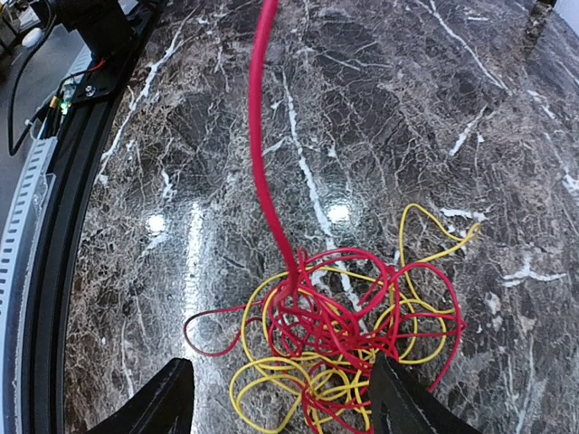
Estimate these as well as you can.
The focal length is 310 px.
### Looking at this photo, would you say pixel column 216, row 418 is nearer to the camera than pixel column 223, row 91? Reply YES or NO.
YES

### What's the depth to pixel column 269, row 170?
23.9 cm

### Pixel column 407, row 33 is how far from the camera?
29.7 cm

